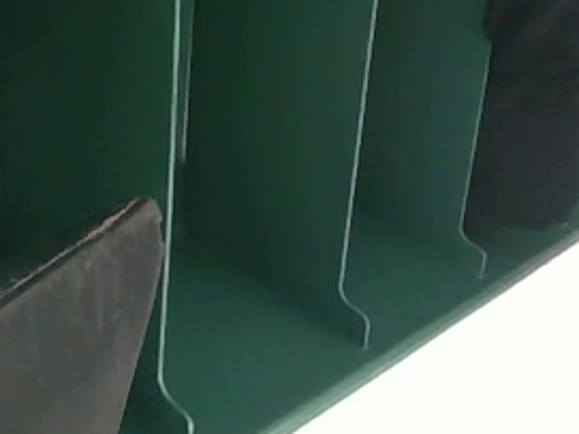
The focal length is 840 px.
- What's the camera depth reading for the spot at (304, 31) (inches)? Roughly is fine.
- 8 inches.
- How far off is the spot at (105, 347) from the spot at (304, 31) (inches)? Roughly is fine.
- 4 inches.
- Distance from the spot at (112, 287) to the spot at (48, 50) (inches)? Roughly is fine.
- 3 inches.
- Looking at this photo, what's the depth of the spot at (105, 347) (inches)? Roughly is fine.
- 5 inches.
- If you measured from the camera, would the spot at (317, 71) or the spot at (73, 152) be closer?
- The spot at (73, 152).
